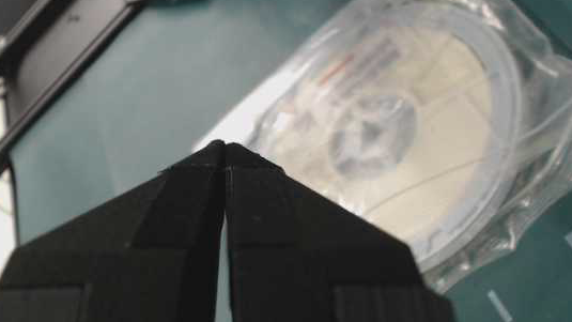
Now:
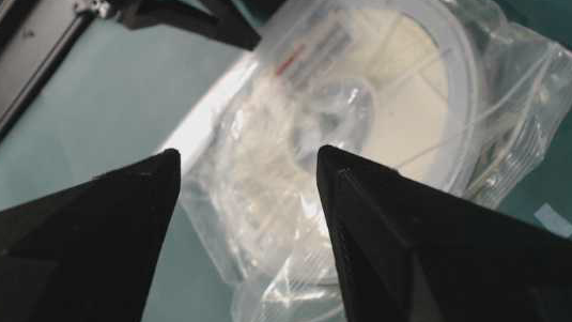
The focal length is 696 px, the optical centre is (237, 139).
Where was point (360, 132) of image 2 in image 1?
[402, 142]
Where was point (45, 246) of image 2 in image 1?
on the gripper
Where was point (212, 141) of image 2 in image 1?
[253, 138]
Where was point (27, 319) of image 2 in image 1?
on the gripper
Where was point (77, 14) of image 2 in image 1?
[127, 4]
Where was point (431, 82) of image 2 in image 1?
[475, 103]
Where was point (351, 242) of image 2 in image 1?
on the gripper
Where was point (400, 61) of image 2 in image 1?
[446, 80]
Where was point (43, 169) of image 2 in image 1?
[78, 149]
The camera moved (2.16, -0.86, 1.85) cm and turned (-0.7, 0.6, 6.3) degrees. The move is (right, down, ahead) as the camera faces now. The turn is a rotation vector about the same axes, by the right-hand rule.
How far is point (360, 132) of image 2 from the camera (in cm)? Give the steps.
Match in image 1: (402, 142)
Lens distortion: small
With the camera's turn undone = (402, 142) rotated by (0.7, -0.6, -6.3) degrees = (393, 116)
Disparity in x = 393 - 360 = 33 px
Pixels from centre = 393 - 237 = 156 px
Depth = (focal length · move right - pixels from centre · move ahead) / disparity = (696 · 2.16 - 156 · 1.85) / 33 = (1503.36 - 288.6) / 33 = 1214.76 / 33 = 36.8 cm
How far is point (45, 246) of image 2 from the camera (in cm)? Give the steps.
Match in image 1: it moves with the camera, so can't triangulate
Depth by eye ≈ 9.2 cm
